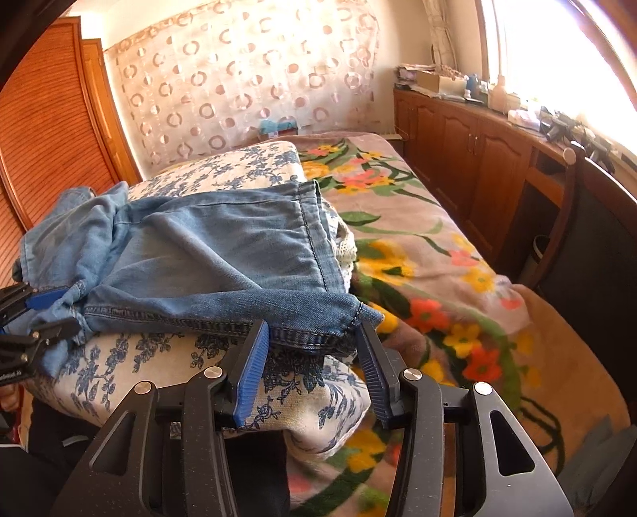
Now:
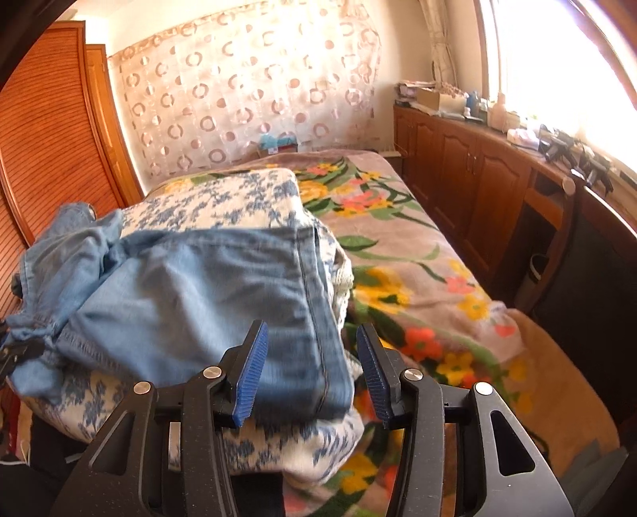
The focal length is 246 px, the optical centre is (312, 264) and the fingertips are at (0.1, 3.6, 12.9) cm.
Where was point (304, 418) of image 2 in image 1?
[309, 366]
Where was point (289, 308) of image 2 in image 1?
[292, 253]
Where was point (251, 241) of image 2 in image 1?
[252, 198]
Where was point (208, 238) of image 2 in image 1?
[210, 200]
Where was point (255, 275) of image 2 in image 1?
[256, 227]
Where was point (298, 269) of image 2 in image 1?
[300, 218]
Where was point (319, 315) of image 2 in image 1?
[324, 263]
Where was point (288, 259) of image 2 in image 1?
[290, 210]
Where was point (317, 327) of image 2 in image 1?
[323, 272]
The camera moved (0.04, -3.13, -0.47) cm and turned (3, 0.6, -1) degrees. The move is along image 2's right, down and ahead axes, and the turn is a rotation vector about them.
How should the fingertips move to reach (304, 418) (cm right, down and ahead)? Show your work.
In image 1: (309, 366)
Lens distortion: too large to triangulate
Depth by eye ≈ 12.8 cm
Right of the camera ≈ -0.5 cm
Down from the camera ≈ 9.4 cm
From the fingertips = (right, down, depth) - fingertips = (-0.5, 9.4, 12.8) - (0.1, 3.6, 12.9) = (-0.6, 5.8, -0.1) cm
Between the fingers? no
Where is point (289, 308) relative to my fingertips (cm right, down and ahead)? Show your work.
In image 1: (292, 253)
Lens distortion: small
Without the rotation = (292, 253) rotated by (-3, -0.6, 1) degrees = (290, 266)
Disparity in y = 266 - 308 = -42 px
Pixels from centre = 266 - 264 = 2 px
Depth = (focal length · move down - pixels from centre · move ahead) / disparity = (246 · (-3.13) - 2 · (-0.47)) / (-42) = (-769.98 - (-0.94)) / (-42) = -769.04 / (-42) = 18.3 cm
Right of the camera = (x - centre x) · depth / focal length = (289 - 312) · 18.3 / 246 = -1.7 cm
Down from the camera = (y - centre y) · depth / focal length = (308 - 264) · 18.3 / 246 = 3.3 cm
From the fingertips = (right, down, depth) - fingertips = (-1.7, 3.3, 18.3) - (0.1, 3.6, 12.9) = (-1.8, -0.3, 5.4) cm
Between the fingers? no
